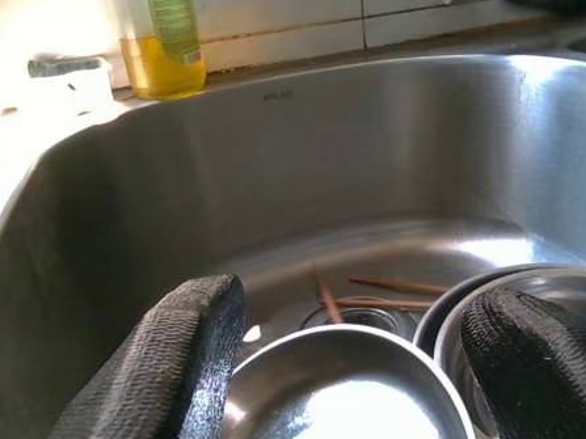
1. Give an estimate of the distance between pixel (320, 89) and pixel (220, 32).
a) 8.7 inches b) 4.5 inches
b
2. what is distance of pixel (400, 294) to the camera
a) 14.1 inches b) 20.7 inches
b
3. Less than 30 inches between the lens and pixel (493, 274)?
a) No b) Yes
b
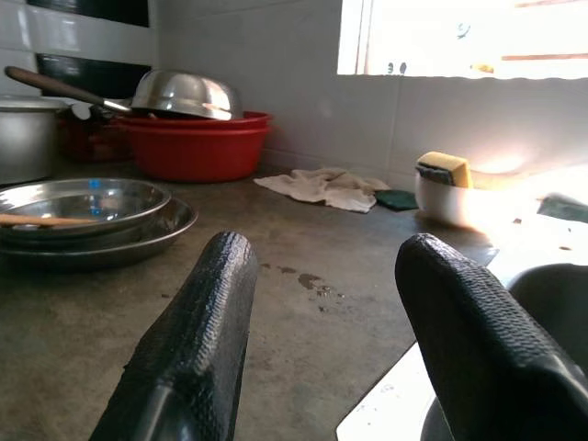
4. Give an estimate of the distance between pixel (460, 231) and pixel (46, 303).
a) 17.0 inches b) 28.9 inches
a
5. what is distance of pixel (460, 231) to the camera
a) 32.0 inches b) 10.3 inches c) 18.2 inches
c
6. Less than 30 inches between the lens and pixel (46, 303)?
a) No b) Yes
b
